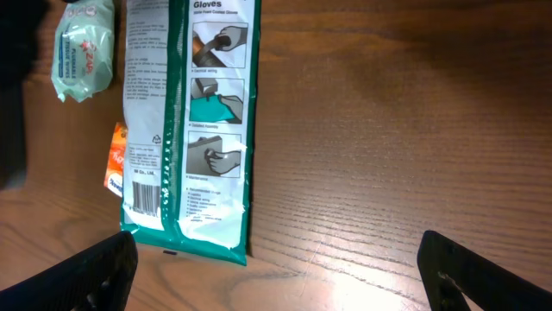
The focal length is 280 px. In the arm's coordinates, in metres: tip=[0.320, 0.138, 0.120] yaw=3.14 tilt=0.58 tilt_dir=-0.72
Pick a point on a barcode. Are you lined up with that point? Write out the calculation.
Barcode: pixel (147, 193)
Where the gripper would land: (351, 192)
Error right in the picture ≈ -0.185 m
Error up in the picture ≈ -0.012 m
Picture right, in the arm's axes = (cos(yaw), sin(yaw)) = (cos(3.14), sin(3.14)) = (-1.000, 0.002)
Picture up, in the arm's axes = (-sin(yaw), cos(yaw)) = (-0.002, -1.000)
Move = error right * picture right + error up * picture up = -0.185 * (-1.000, 0.002) + (-0.012) * (-0.002, -1.000) = (0.185, 0.012) m
Target = tip + move = (0.320, 0.138) + (0.185, 0.012) = (0.505, 0.150) m
Length of the move = sqrt(0.185^2 + 0.012^2) = 0.185 m
Lined up (within 0.02 m)? 0.185 >= 0.02, so no
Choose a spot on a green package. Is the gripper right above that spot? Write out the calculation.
Green package: pixel (83, 47)
Where the gripper would land: (351, 192)
Error right in the picture ≈ -0.290 m
Error up in the picture ≈ 0.141 m
Picture right, in the arm's axes = (cos(yaw), sin(yaw)) = (cos(3.14), sin(3.14)) = (-1.000, 0.002)
Picture up, in the arm's axes = (-sin(yaw), cos(yaw)) = (-0.002, -1.000)
Move = error right * picture right + error up * picture up = -0.290 * (-1.000, 0.002) + 0.141 * (-0.002, -1.000) = (0.290, -0.142) m
Target = tip + move = (0.320, 0.138) + (0.290, -0.142) = (0.610, -0.004) m
Length of the move = sqrt(0.290^2 + (-0.142)^2) = 0.323 m
Lined up (within 0.02 m)? 0.323 >= 0.02, so no
